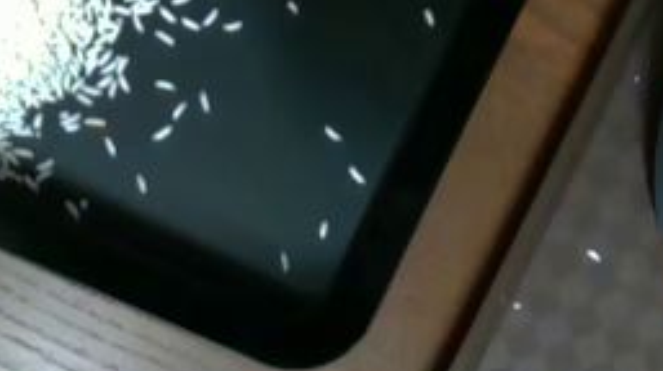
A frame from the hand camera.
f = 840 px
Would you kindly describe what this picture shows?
Small pale grains are scattered across a dark, round-cornered surface resting on wood, with a few more on the patterned floor to the right.
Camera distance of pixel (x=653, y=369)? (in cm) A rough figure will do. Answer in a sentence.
I'd say 32cm.
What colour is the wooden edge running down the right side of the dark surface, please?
The wooden edge is brown.
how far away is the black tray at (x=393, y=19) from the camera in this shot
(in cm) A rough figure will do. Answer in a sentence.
Its depth is about 30cm.
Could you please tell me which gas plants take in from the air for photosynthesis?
Carbon dioxide
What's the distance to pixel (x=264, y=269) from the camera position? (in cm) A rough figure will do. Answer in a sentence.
The camera is 30cm from pixel (x=264, y=269).
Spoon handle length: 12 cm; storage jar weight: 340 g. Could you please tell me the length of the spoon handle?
12 cm
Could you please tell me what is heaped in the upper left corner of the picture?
It is a pile of small grains that look like rice.
